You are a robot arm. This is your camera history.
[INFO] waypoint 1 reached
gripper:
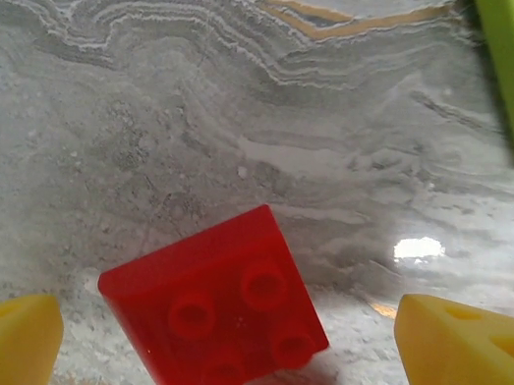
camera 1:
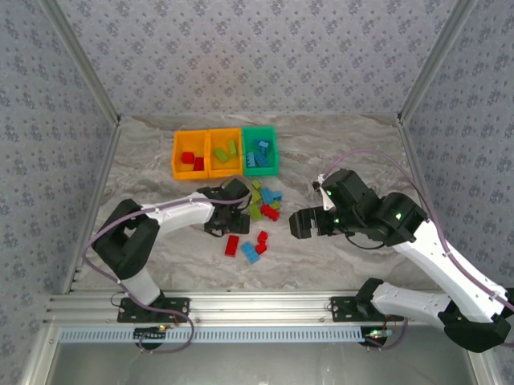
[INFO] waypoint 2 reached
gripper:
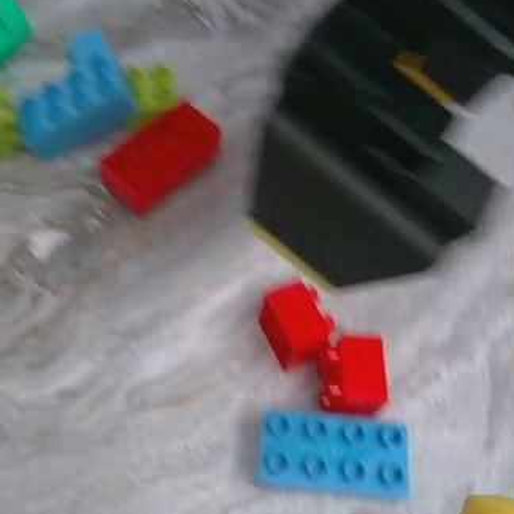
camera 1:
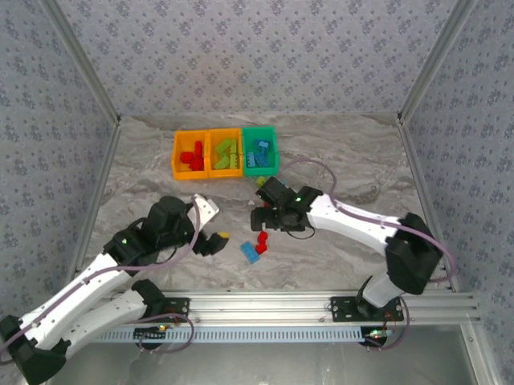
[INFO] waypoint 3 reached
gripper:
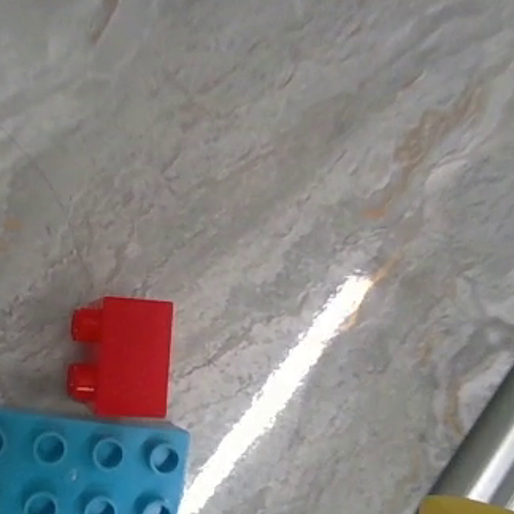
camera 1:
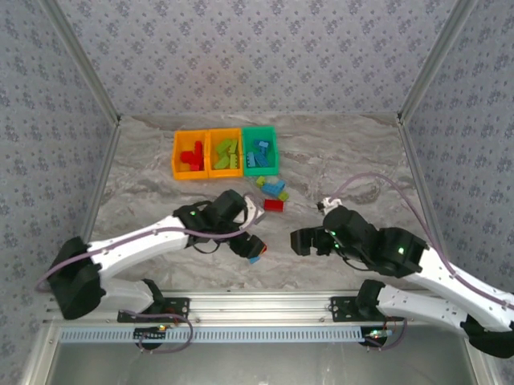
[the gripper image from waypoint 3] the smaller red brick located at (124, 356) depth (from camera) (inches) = 7
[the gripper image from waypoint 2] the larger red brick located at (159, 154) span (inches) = 3
